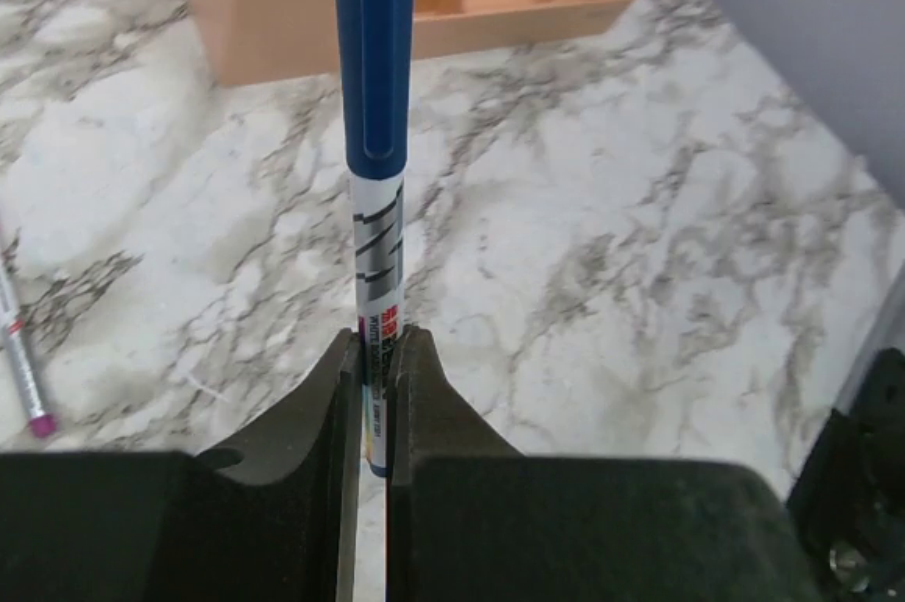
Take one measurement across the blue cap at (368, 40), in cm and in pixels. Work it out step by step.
Physical size ≈ 1.1 cm
Opposite edges: (339, 40), (411, 40)
Apparent size = 411 − 339 = 72 px
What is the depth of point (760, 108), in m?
0.546
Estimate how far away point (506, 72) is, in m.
0.452
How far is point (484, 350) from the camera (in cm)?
36.7
